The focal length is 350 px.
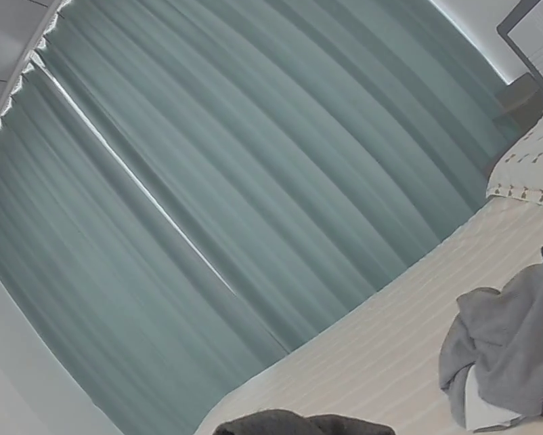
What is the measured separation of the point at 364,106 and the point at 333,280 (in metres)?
0.847

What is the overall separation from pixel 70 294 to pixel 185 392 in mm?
1077

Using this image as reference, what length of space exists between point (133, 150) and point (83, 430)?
2.046m

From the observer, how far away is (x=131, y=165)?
1932mm

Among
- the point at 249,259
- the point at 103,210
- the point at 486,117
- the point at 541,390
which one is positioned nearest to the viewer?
the point at 541,390

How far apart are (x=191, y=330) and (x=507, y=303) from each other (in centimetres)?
182.8

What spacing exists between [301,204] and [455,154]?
29.70 inches

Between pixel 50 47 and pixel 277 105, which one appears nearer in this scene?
pixel 277 105

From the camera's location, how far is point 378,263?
165.1 cm

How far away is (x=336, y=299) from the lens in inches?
67.94

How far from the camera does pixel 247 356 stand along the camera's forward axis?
6.221 feet

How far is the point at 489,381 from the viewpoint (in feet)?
1.222

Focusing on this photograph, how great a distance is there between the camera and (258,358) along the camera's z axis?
1.880 metres

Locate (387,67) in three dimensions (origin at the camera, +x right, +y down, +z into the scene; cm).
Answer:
(53.0, -69.4, 154.0)

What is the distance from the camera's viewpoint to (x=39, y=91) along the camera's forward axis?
2053mm

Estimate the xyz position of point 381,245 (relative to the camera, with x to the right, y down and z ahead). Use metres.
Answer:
(0.527, 0.126, 1.640)

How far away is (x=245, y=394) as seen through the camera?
1394 mm

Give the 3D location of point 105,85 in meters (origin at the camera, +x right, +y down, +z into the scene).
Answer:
(-0.958, -0.800, 1.912)

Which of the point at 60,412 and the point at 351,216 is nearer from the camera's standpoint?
the point at 351,216

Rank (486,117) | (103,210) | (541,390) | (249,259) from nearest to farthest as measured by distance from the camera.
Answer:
(541,390) → (486,117) → (249,259) → (103,210)

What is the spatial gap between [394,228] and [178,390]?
1.668 m

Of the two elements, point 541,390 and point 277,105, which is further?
point 277,105

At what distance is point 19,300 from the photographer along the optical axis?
7.809 ft
